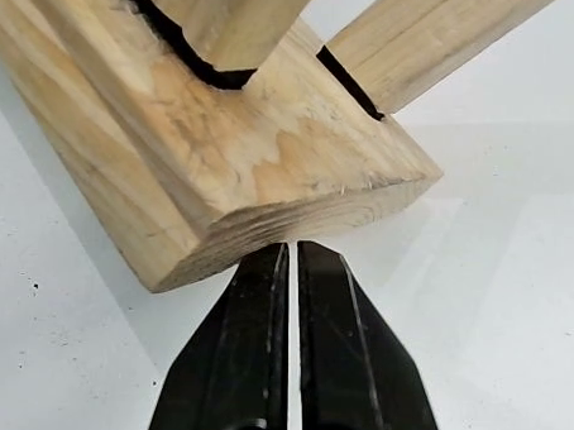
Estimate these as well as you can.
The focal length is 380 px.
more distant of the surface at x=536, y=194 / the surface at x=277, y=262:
the surface at x=536, y=194
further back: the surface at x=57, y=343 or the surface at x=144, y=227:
the surface at x=57, y=343
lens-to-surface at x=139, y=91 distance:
65 millimetres
